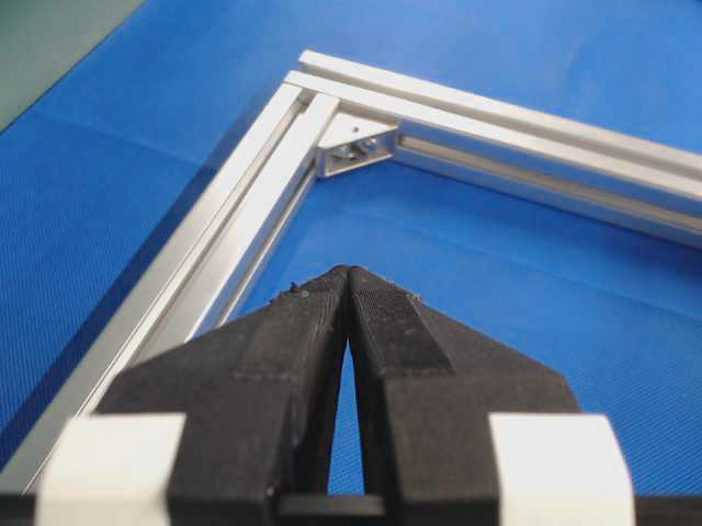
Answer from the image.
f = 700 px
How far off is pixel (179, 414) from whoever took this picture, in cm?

approximately 7.1 cm

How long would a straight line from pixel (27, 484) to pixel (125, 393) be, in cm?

approximately 15.2 cm

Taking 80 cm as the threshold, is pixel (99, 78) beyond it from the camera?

no

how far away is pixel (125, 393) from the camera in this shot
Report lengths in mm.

approximately 76 mm

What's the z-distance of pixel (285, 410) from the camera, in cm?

approximately 7.2 cm

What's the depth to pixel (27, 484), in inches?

approximately 7.9 in

